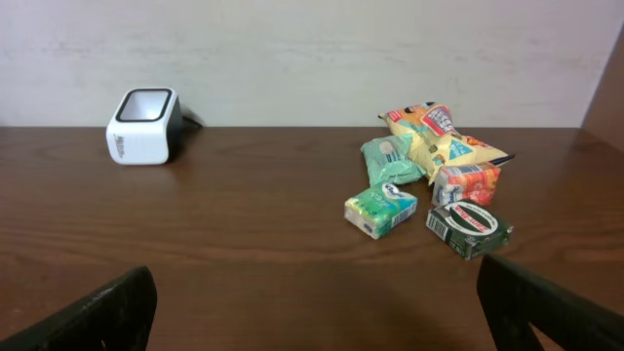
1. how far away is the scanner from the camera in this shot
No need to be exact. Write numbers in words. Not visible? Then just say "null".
Forty-six centimetres
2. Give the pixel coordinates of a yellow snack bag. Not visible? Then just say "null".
<439, 137>
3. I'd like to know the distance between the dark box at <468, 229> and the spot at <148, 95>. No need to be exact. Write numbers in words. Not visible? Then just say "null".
Fifty centimetres
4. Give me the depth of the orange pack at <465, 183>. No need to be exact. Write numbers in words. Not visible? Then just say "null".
Thirty-seven centimetres
